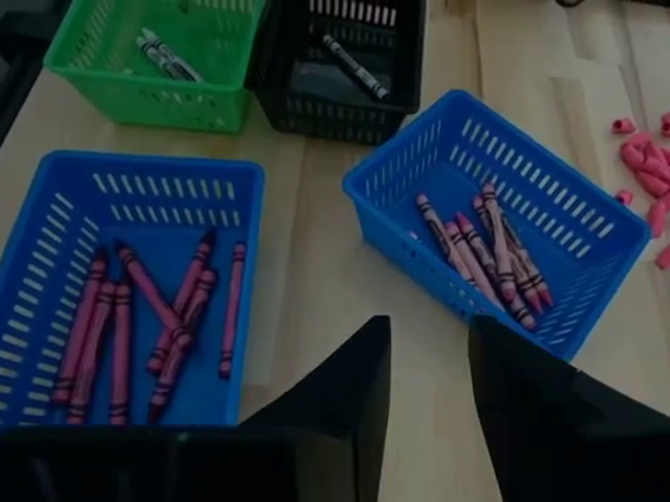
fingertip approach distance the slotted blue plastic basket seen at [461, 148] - 23.0 cm
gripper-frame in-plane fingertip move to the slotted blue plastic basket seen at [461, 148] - Right by 3.9 cm, up by 1.2 cm
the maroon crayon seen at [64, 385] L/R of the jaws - Left
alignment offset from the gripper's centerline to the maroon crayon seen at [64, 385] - Left by 17.7 cm, down by 8.9 cm
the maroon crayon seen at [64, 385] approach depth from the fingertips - 9.6 cm
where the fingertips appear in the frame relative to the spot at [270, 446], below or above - Above
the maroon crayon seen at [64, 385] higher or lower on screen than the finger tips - Lower
